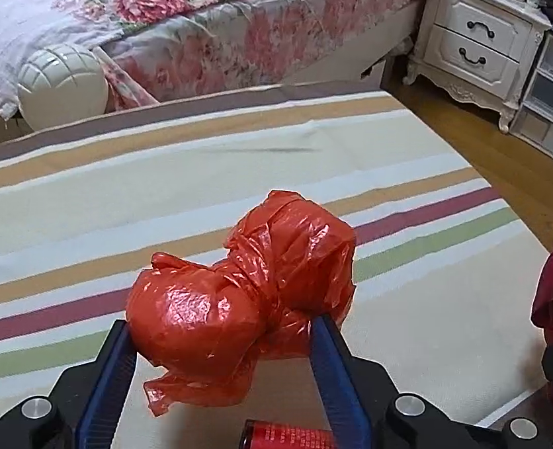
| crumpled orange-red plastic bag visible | True. |
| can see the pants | False. |
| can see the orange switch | False. |
